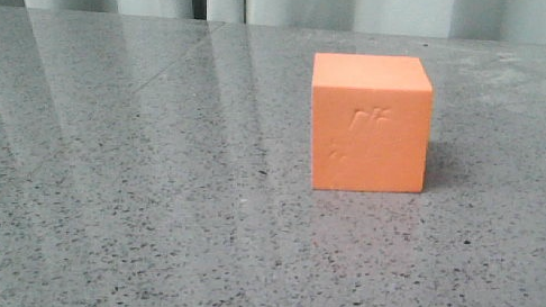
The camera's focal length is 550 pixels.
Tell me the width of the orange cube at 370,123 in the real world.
6.1 centimeters
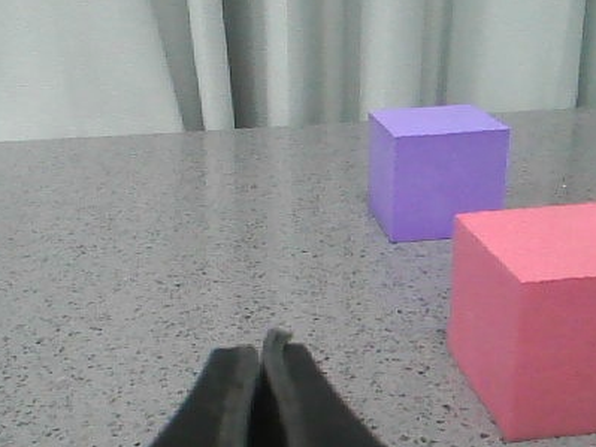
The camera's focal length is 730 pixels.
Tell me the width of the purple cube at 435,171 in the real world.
7.6 centimeters
